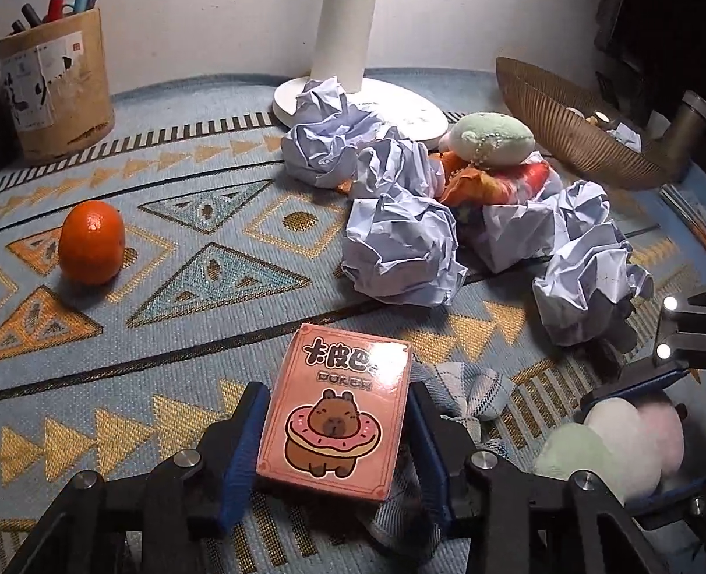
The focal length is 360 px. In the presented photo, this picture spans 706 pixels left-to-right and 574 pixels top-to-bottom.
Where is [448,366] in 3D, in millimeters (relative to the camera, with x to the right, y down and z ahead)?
(40, 33, 144)

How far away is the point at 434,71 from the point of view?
39.8 cm

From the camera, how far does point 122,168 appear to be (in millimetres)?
208

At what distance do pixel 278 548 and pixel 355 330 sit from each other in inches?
3.73

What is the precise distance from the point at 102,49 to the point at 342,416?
12.57 inches

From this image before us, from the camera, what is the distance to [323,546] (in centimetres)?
9.6

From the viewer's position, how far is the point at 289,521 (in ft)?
0.327

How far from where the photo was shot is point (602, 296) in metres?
0.147

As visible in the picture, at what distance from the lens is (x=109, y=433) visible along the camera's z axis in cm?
10.4

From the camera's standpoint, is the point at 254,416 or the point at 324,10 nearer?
the point at 254,416

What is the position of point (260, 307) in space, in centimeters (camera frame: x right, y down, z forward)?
(-4.1, 0.9, 15.4)

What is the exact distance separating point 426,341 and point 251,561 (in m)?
0.116

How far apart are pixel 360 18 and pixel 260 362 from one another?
28.8cm

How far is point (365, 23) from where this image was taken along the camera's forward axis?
0.830 ft

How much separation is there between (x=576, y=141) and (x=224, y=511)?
1.240 ft

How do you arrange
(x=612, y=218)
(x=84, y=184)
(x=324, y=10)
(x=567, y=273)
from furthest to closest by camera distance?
(x=612, y=218)
(x=324, y=10)
(x=84, y=184)
(x=567, y=273)

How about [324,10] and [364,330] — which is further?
[324,10]

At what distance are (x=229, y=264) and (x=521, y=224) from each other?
145 millimetres

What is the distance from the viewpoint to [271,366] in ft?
0.450

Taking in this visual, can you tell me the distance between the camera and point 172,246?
0.169m

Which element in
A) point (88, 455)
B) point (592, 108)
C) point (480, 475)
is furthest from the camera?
point (592, 108)

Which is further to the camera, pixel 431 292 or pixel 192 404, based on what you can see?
pixel 431 292

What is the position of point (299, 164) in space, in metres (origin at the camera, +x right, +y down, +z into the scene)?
(-0.032, -0.074, 0.204)
